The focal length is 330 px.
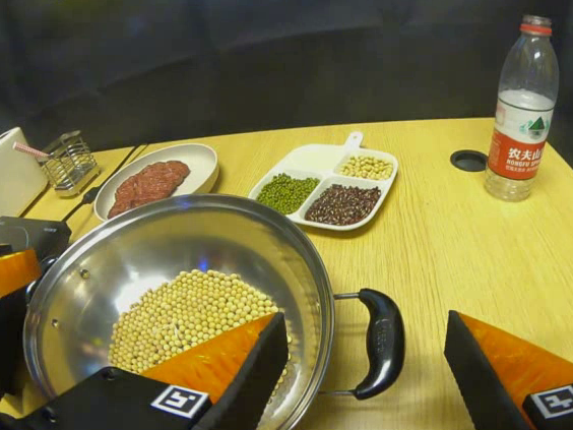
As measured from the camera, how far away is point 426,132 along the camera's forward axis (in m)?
0.48

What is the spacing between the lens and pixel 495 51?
1.327 feet

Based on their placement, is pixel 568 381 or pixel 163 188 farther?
pixel 163 188

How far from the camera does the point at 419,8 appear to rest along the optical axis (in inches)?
15.62

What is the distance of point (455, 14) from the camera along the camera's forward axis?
385 millimetres

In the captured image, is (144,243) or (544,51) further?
(144,243)

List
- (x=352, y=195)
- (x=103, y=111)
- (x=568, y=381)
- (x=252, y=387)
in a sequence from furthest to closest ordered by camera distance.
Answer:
1. (x=103, y=111)
2. (x=352, y=195)
3. (x=252, y=387)
4. (x=568, y=381)

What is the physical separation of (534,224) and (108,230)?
0.45 metres

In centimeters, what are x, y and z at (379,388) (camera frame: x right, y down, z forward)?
(3.8, 9.7, 13.4)

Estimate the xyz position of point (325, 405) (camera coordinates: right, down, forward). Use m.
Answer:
(0.017, 0.152, 0.195)

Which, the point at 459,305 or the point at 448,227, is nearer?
the point at 459,305

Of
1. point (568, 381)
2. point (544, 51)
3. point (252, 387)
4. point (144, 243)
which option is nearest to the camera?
point (568, 381)

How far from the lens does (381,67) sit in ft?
1.59

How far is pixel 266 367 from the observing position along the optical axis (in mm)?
120

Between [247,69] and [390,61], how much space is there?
258 millimetres

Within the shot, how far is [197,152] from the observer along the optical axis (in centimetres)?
52.8

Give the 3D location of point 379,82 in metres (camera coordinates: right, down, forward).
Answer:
(0.152, -0.259, 0.504)

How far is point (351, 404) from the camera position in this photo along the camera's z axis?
0.19 metres

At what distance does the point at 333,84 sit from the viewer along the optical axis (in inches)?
20.74

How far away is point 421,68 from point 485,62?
0.388ft

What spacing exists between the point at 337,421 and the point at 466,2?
2.079ft

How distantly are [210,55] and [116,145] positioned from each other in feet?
1.21

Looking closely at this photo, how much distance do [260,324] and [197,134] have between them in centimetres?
59.5
